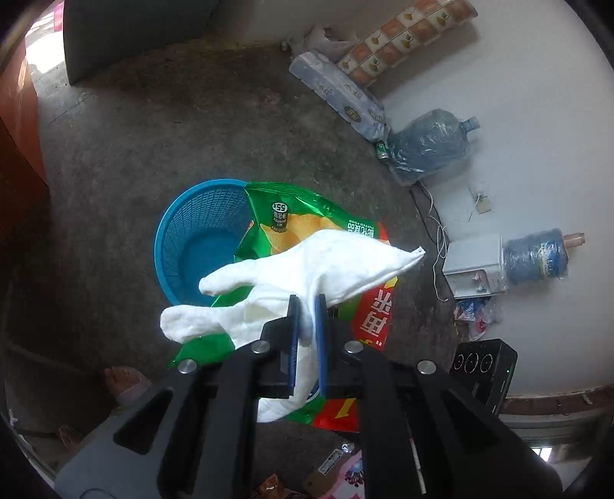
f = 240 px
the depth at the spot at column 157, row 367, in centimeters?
It's about 40.4 cm away.
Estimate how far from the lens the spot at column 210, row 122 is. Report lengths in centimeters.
Looks like 58.0 cm.
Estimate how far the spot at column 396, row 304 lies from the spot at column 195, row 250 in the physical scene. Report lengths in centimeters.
77.2 cm or so.
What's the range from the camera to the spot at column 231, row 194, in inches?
The depth is 15.3 in.
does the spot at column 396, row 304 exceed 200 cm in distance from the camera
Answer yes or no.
No.
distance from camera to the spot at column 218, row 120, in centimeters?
Looks like 59.5 cm.
